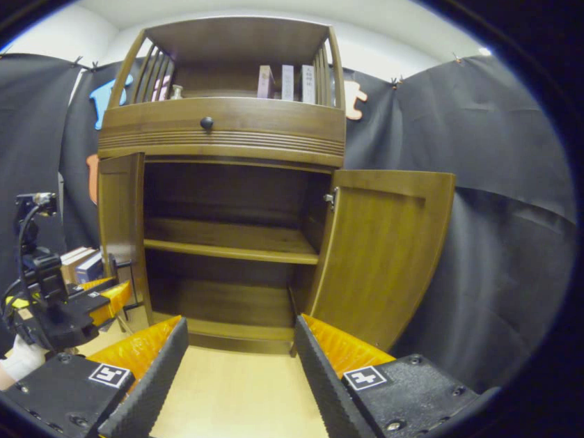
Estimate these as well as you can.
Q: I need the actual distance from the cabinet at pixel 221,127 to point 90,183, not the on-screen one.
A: About 93 centimeters apart.
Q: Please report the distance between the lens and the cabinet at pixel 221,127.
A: Estimated at 41 centimeters.
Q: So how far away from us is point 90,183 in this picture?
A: Around 77 centimeters.
